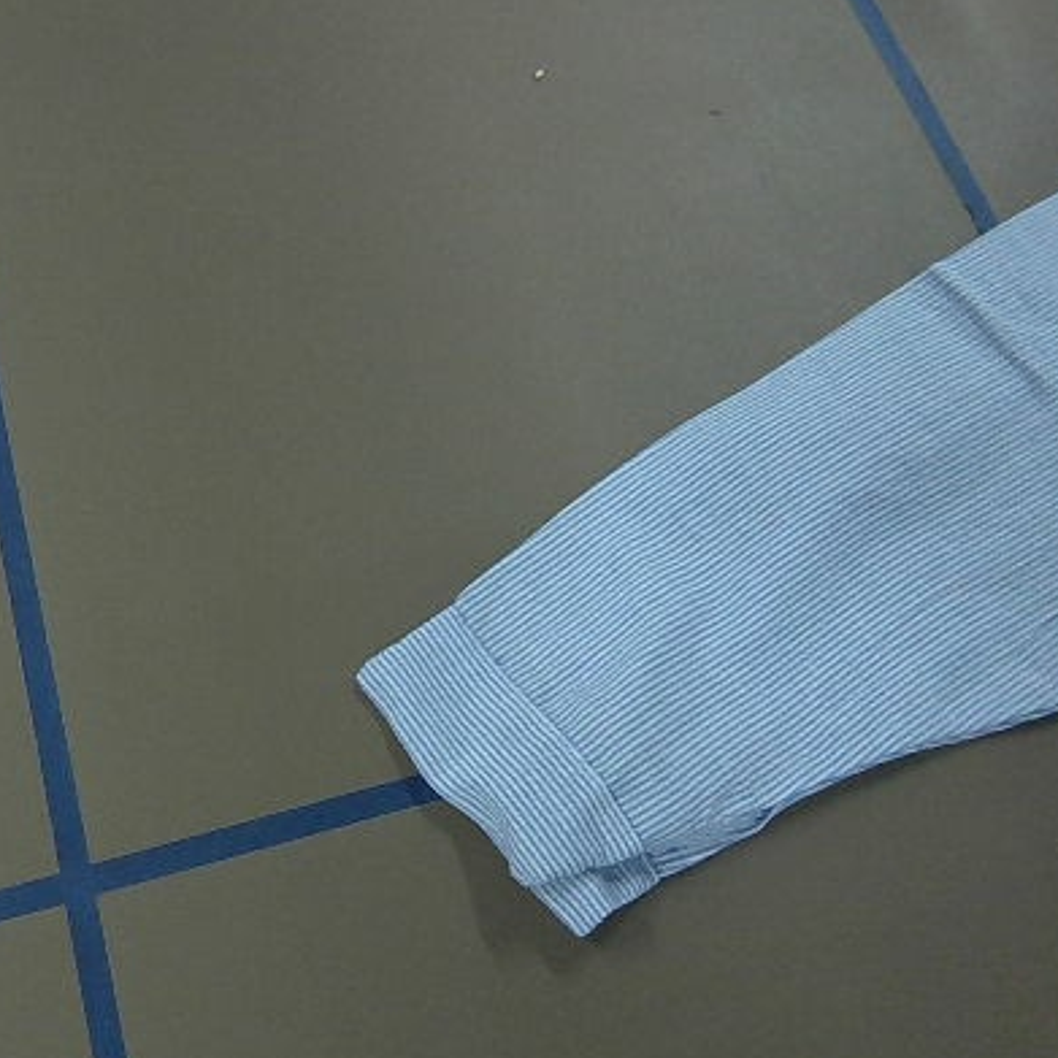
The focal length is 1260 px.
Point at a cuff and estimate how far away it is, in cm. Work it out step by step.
Pixel: (485, 750)
Edge pixels: (399, 644), (622, 906)
Size in the image = √((622 − 399)² + (906 − 644)²) = 344 px
Actual size ≈ 11.2 cm
Depth = focal length × actual size / size in the image = 1260 × 11.2 / 344 = 41.0 cm
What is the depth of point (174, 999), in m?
0.40
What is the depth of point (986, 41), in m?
0.54
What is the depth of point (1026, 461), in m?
0.47
